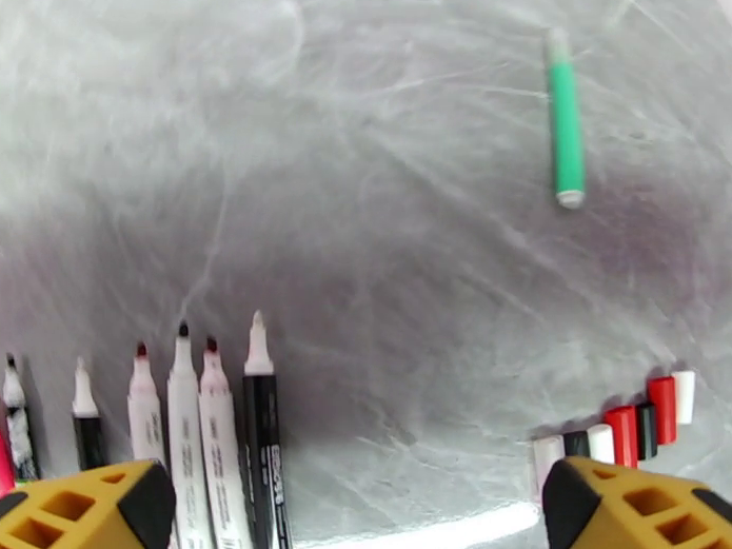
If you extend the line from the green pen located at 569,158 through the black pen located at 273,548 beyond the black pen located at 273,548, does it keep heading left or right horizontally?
left
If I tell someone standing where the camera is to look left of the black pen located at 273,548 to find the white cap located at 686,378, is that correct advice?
no
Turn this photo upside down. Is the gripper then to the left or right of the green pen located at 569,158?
right
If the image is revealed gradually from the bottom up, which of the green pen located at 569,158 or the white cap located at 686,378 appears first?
the white cap
